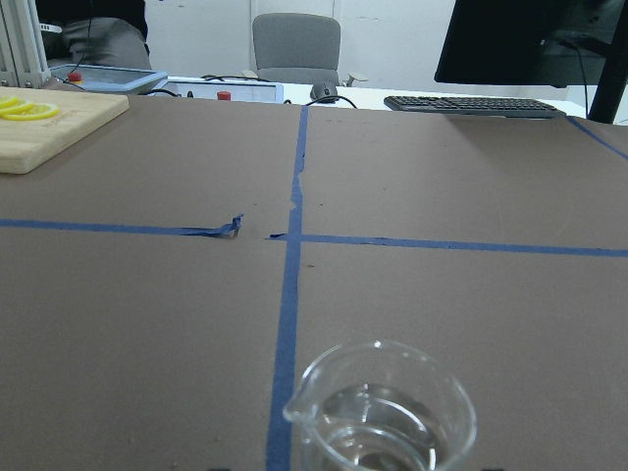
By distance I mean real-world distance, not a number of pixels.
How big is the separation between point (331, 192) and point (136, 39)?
1.377 m

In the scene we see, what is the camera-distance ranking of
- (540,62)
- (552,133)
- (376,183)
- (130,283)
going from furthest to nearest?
(540,62), (552,133), (376,183), (130,283)

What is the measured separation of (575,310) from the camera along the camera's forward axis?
0.278 m

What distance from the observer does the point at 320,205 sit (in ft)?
1.266

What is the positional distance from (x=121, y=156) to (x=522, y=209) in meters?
0.384

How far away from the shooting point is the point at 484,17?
68.5 cm

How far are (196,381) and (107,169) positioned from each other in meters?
0.282

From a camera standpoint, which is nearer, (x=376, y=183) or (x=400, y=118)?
(x=376, y=183)

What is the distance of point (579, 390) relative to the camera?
0.222m

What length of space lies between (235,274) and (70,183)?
20.0cm

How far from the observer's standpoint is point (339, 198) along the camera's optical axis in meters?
0.400

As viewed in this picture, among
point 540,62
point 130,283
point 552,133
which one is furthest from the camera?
point 540,62

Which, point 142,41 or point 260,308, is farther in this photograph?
point 142,41

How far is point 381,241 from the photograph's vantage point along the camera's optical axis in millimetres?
339

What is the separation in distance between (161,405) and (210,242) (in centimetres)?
14.1

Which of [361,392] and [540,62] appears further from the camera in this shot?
[540,62]

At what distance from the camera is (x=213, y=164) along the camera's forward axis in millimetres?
450

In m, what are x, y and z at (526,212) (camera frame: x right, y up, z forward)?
(0.187, 0.019, 0.401)

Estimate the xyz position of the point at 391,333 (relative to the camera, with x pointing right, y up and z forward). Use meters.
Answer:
(0.042, -0.055, 0.250)

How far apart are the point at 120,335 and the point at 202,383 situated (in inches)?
2.24

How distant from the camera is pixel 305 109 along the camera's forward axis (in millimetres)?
663

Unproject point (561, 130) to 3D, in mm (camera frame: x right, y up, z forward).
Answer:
(355, 150, 653)

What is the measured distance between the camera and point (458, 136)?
59.4cm
